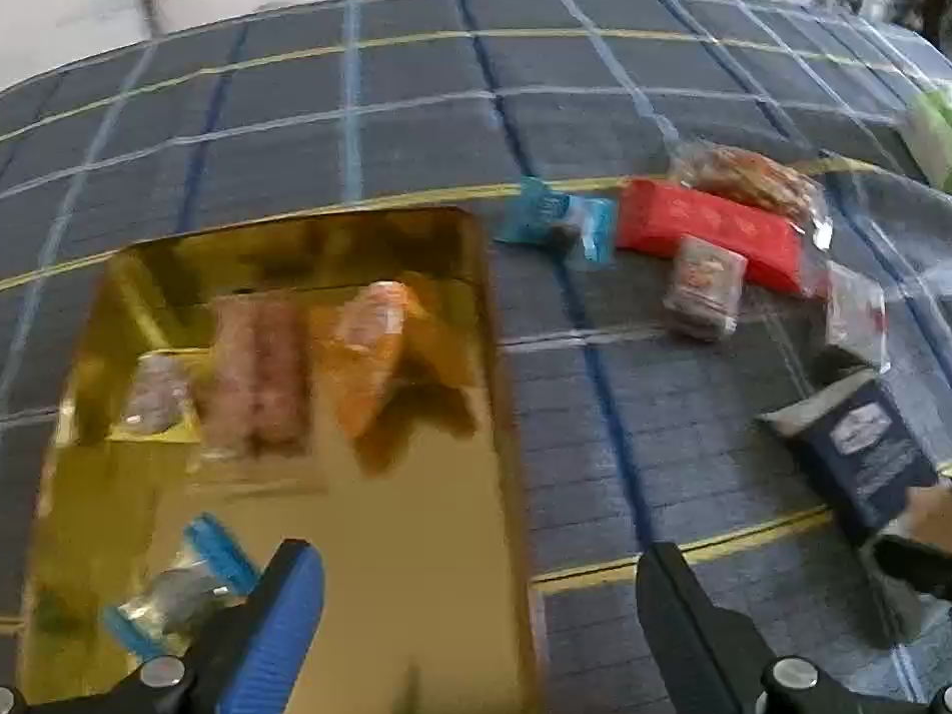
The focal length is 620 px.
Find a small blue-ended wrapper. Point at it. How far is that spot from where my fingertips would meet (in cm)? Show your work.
Where the fingertips would meet: at (476, 546), depth: about 13.1 cm
Small blue-ended wrapper: at (558, 219), depth: about 29.9 cm
Forward = object depth - fingertip depth = 29.9 - 13.1 = 16.8 cm
Right of the fingertips: about 4.1 cm
Down from the fingertips: about -11.8 cm
Distance = sqrt(forward^2 + right^2 + down^2) = sqrt(16.8^2 + 4.1^2 + (-11.8)^2) = 20.9 cm
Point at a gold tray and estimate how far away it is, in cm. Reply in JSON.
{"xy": [413, 708], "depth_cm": 19.6}
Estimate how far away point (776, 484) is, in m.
0.241
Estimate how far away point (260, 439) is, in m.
0.245
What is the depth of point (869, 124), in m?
0.414
